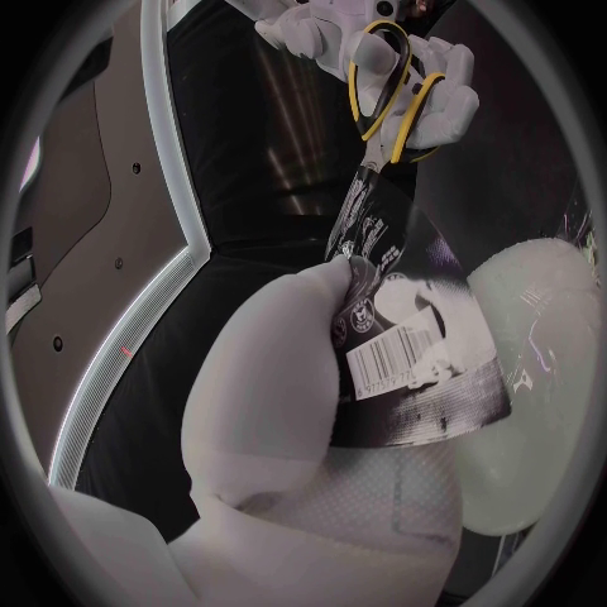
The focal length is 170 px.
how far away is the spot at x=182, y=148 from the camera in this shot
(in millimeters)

819 millimeters

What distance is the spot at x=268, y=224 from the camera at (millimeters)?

1133 millimeters

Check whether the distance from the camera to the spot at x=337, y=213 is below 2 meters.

yes

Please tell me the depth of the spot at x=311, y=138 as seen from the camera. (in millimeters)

776 millimeters

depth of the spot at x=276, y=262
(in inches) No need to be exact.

45 inches

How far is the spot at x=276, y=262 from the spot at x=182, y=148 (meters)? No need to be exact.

0.95 meters

